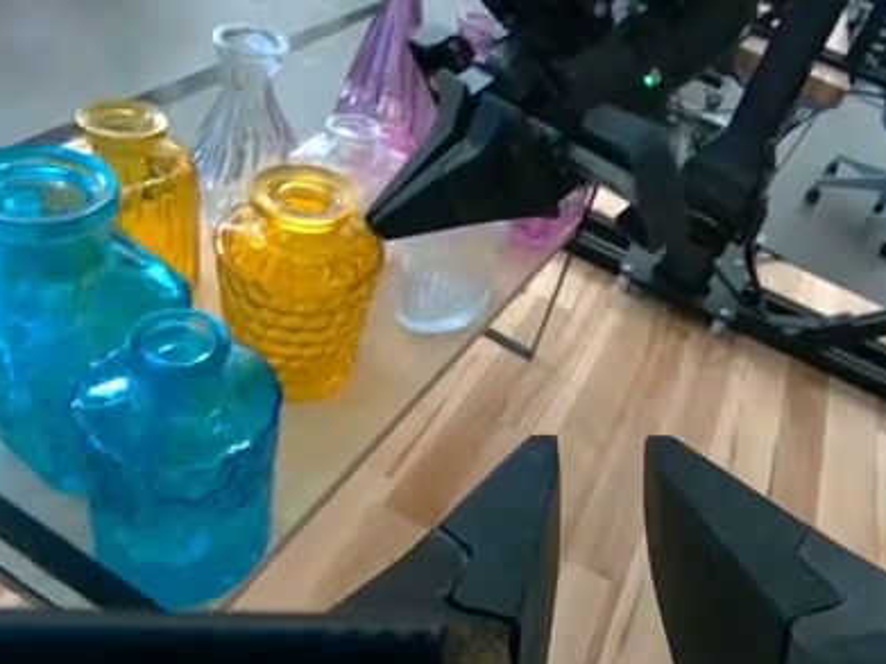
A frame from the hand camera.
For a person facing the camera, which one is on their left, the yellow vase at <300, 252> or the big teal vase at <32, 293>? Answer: the yellow vase
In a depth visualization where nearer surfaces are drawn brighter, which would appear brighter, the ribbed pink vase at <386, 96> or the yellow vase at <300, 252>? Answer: the yellow vase
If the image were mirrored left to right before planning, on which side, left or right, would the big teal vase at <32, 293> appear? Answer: right
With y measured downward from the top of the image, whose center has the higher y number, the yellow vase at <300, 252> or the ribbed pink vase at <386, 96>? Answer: the yellow vase
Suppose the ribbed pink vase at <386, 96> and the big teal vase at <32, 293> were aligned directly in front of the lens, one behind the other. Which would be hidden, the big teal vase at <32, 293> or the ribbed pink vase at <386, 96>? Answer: the ribbed pink vase
